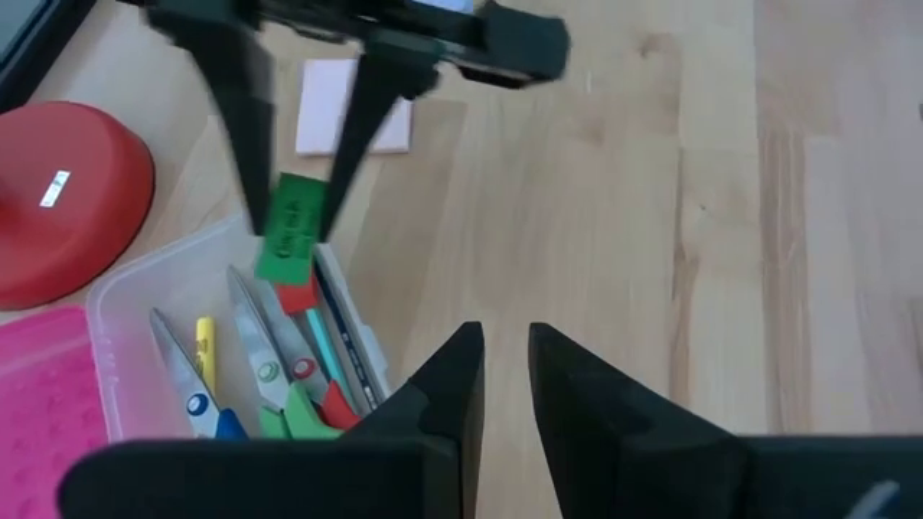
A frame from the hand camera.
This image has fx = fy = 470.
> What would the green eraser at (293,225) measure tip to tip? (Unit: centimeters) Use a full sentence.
The maximum extent of the green eraser at (293,225) is roughly 4.3 centimeters.
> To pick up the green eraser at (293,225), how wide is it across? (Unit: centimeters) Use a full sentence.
The physical width of the green eraser at (293,225) comes out to 2.0 centimeters.
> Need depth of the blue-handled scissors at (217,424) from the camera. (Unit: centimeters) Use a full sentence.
The blue-handled scissors at (217,424) sits 22.7 centimeters from the camera.
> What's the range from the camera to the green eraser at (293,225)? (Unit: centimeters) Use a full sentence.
Along the camera's viewing axis, the green eraser at (293,225) is 18.1 centimeters out.
